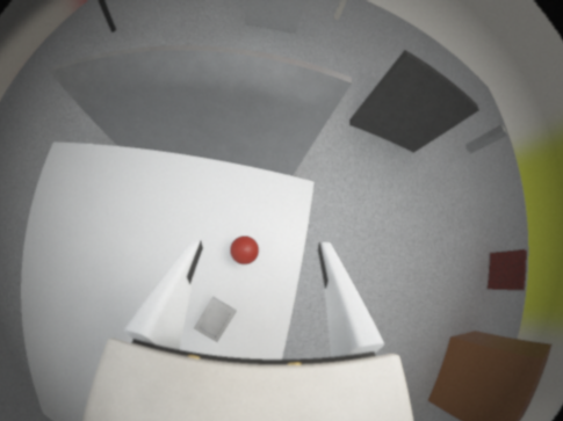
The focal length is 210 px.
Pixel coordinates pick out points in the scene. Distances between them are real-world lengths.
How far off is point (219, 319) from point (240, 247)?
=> Approximately 6.5 inches
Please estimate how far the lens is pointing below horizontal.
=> Approximately 74 deg
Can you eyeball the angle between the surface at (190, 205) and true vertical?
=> Approximately 90 deg
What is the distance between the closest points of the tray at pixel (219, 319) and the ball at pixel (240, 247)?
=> Approximately 3.5 inches
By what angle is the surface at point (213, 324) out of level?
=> Approximately 1 deg
